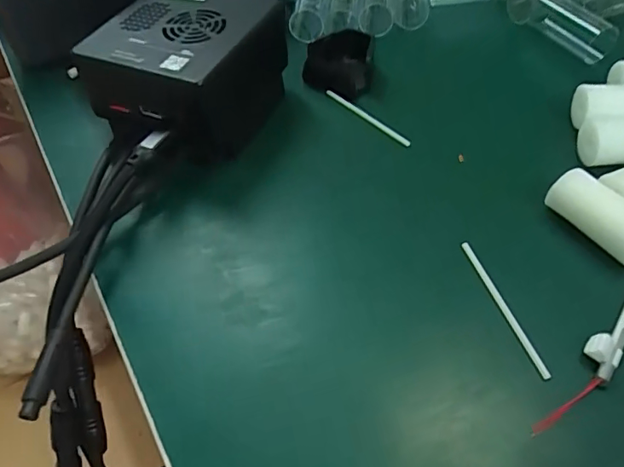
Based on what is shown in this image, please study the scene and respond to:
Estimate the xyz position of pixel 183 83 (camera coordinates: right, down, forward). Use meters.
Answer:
(-0.056, -0.065, 0.218)

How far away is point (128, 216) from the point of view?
22.4 centimetres

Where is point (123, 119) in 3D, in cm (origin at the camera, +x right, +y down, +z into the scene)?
(-9.1, -5.5, 24.3)

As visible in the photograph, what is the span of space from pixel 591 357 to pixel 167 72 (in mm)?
198

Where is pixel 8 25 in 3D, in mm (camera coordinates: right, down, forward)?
(-175, -120, 289)

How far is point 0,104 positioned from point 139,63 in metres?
0.703

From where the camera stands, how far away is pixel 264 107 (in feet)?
0.875

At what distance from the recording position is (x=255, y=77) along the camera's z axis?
25.0 cm

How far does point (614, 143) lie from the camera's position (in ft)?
0.724

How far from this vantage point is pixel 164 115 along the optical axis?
0.235 meters

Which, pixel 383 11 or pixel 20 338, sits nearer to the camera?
pixel 383 11

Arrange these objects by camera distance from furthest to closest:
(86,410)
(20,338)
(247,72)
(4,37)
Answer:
(20,338) → (4,37) → (247,72) → (86,410)

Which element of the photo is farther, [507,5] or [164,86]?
[507,5]

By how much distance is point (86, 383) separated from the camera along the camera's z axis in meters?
0.215

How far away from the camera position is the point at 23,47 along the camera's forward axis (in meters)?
0.296

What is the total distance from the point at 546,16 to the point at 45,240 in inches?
36.58

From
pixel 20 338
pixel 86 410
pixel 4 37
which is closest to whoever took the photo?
pixel 86 410

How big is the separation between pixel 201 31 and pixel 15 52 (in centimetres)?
14.2

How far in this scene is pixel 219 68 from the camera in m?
0.222

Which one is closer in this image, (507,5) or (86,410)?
(86,410)

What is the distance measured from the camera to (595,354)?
169mm

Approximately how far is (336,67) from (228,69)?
0.238 feet
